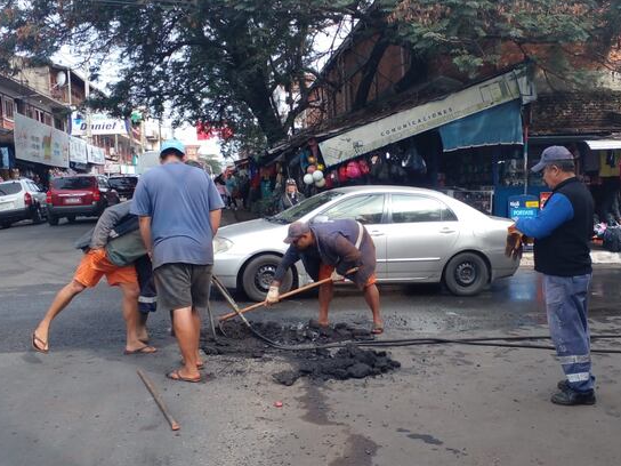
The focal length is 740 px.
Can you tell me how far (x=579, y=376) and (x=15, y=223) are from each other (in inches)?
958

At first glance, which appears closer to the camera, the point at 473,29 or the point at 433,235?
the point at 433,235

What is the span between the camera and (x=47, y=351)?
21.3ft

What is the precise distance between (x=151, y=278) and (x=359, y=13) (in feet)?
32.2

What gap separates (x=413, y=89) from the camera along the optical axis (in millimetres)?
17654

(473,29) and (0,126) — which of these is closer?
(473,29)

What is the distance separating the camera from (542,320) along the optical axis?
787cm

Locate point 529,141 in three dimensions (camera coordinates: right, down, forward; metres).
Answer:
(4.37, -1.84, 14.51)

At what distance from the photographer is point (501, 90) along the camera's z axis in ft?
45.6

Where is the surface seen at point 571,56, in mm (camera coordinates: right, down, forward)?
(5399, -3654, 14969)

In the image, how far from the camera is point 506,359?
6124 mm

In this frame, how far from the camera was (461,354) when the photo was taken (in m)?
6.28

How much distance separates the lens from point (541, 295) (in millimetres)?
9557

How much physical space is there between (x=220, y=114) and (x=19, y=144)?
1048 cm

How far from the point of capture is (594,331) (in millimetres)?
7209

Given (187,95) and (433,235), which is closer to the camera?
(433,235)

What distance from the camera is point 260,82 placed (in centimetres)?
1981

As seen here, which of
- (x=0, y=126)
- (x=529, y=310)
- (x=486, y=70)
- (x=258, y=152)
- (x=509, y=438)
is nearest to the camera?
(x=509, y=438)

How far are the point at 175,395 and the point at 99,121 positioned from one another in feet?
157

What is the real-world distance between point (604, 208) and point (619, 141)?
1.91 meters

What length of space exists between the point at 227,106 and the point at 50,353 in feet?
56.0

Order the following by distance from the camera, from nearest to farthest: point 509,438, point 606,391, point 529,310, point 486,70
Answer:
point 509,438 < point 606,391 < point 529,310 < point 486,70

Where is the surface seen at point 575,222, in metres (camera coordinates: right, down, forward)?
(1.76, -0.07, 4.78)
